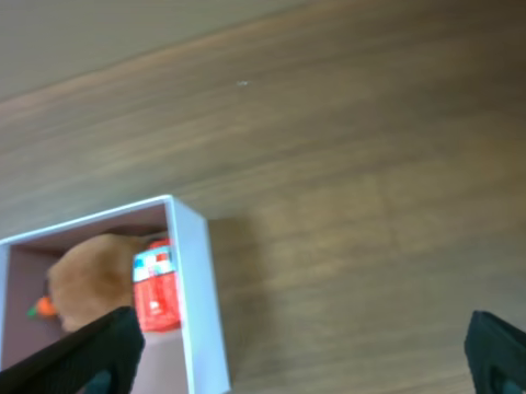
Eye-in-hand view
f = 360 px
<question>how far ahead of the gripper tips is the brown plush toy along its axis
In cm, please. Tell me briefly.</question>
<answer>20.4 centimetres or so.</answer>
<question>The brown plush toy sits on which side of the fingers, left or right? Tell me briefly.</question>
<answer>Left, that's it.</answer>
